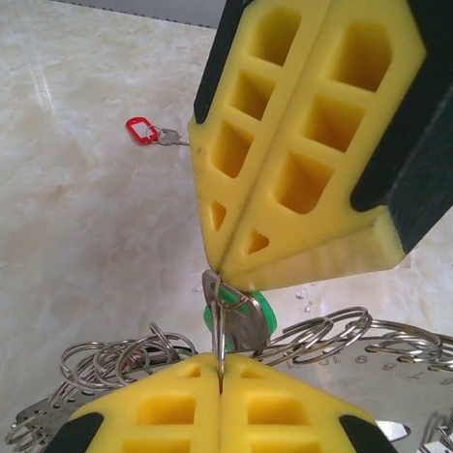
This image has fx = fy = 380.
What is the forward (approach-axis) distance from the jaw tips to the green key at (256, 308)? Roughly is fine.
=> About 12 millimetres.
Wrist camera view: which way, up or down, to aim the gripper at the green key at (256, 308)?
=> Up.
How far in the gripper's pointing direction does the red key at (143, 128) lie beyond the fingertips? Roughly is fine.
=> About 325 millimetres.
